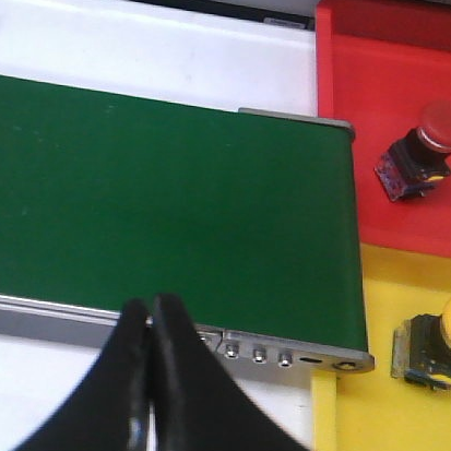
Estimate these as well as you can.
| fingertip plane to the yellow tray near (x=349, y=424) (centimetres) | 15.9 |
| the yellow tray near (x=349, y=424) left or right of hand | right |
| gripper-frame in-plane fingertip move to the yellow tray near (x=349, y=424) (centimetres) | right by 11.6 and down by 17.4 |
